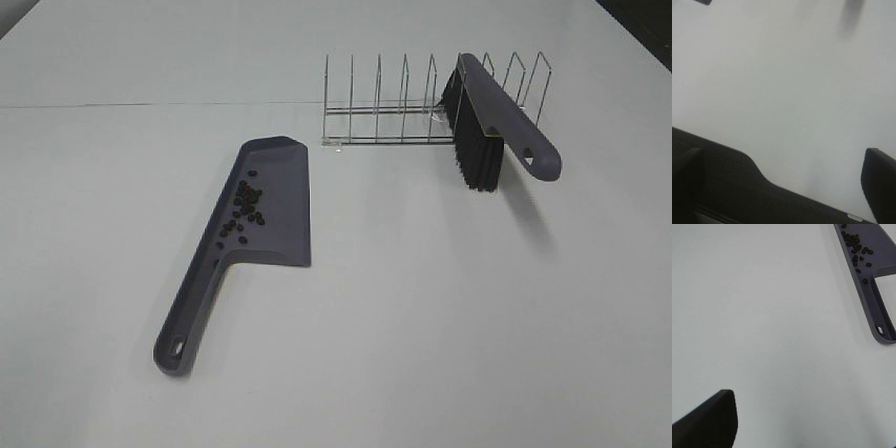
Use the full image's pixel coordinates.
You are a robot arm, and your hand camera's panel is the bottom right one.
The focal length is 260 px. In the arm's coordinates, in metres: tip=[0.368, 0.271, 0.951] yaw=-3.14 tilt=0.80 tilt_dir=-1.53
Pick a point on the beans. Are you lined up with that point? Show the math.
Beans: pixel (858, 246)
Going straight down, the gripper lands at: (819, 439)
Gap right in the image: about 0.068 m
Gap up in the image: about 0.328 m
Image right, in the arm's axes = (cos(yaw), sin(yaw)) = (cos(-3.14), sin(-3.14)) = (-1.000, -0.002)
Image up, in the arm's axes = (-sin(yaw), cos(yaw)) = (0.002, -1.000)
Move = gap right * image right + gap up * image up = 0.068 * (-1.000, -0.002) + 0.328 * (0.002, -1.000) = (-0.067, -0.328) m
Goal = tip + move = (0.368, 0.271) + (-0.067, -0.328) = (0.301, -0.057) m
Distance to move = sqrt((-0.067)^2 + (-0.328)^2) = 0.335 m
Lined up (within 0.02 m)? 0.335 >= 0.02, so no
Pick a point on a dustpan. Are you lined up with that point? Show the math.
Dustpan: pixel (884, 259)
Going straight down, the gripper lands at: (819, 439)
Gap right in the image: about 0.113 m
Gap up in the image: about 0.299 m
Image right, in the arm's axes = (cos(yaw), sin(yaw)) = (cos(-3.14), sin(-3.14)) = (-1.000, -0.002)
Image up, in the arm's axes = (-sin(yaw), cos(yaw)) = (0.002, -1.000)
Move = gap right * image right + gap up * image up = 0.113 * (-1.000, -0.002) + 0.299 * (0.002, -1.000) = (-0.112, -0.299) m
Goal = tip + move = (0.368, 0.271) + (-0.112, -0.299) = (0.256, -0.028) m
Distance to move = sqrt((-0.112)^2 + (-0.299)^2) = 0.319 m
Lined up (within 0.02 m)? 0.319 >= 0.02, so no
